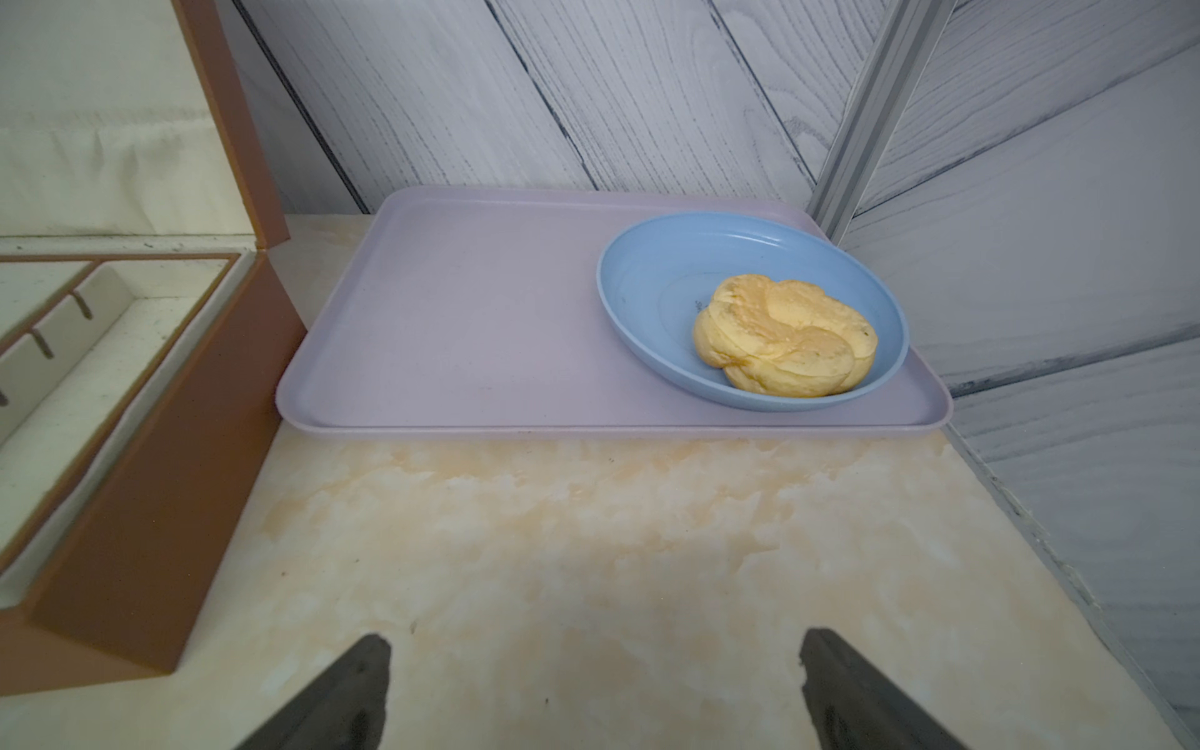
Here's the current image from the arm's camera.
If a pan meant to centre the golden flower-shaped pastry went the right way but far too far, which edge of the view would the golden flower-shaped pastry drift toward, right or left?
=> Left
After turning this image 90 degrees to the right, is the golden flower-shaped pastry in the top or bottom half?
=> Bottom
